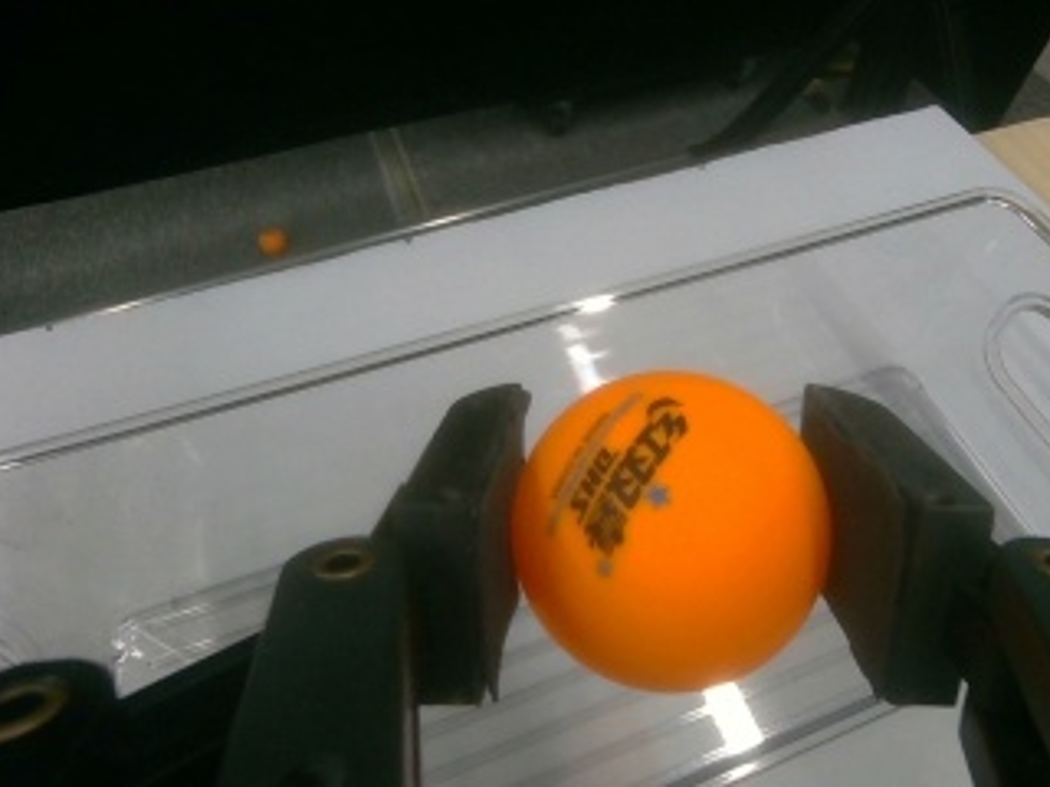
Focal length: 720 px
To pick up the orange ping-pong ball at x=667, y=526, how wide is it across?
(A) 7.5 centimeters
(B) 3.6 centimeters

B

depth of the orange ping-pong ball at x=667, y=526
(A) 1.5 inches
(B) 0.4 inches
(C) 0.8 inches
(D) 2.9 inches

D

